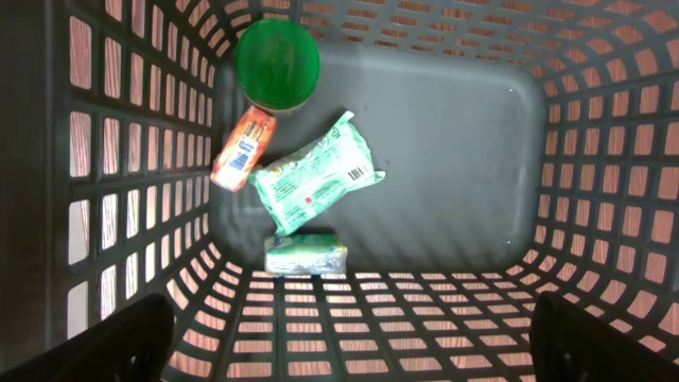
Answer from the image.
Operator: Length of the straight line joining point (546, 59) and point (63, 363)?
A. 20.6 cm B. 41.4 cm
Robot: B.
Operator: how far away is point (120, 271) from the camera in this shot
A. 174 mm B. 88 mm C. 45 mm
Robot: A.
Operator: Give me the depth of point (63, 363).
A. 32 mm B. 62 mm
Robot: B.
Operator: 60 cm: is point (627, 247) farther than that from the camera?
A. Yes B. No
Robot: B.
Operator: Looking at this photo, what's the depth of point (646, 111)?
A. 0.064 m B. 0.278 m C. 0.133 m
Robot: B.
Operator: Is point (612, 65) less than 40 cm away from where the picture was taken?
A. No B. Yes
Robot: B.
